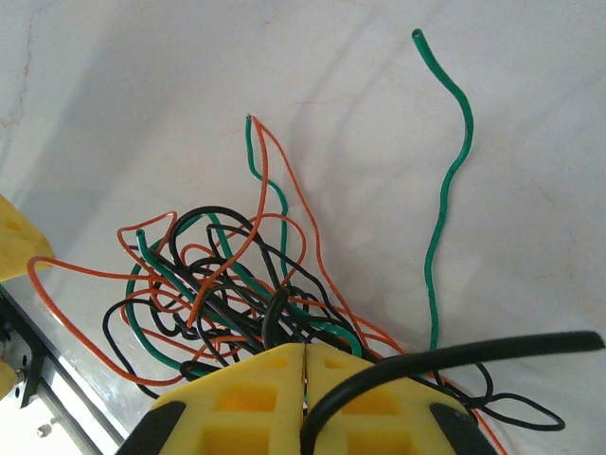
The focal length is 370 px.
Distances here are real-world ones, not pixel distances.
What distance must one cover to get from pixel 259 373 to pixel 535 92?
133 millimetres

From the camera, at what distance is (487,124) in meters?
0.14

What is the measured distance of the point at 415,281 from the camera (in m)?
0.16

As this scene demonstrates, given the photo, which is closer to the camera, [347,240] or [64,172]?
[347,240]

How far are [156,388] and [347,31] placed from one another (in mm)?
238

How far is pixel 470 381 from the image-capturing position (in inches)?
5.82

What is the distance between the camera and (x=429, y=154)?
15.1cm

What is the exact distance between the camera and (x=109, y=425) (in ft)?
0.90

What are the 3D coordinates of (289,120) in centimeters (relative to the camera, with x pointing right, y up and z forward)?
(-0.6, 5.2, 18.2)

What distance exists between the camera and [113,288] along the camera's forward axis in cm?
26.1

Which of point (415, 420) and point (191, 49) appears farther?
point (191, 49)

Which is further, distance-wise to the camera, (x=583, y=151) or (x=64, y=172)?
(x=64, y=172)

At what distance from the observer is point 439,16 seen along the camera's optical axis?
0.479 feet

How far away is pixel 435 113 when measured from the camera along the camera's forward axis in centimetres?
14.9

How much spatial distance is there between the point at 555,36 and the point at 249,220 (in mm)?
147

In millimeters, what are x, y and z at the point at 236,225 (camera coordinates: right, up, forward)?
(-35, 1, 202)

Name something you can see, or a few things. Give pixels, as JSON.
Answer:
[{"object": "black cable", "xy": [275, 318]}]

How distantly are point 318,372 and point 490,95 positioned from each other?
0.12 metres
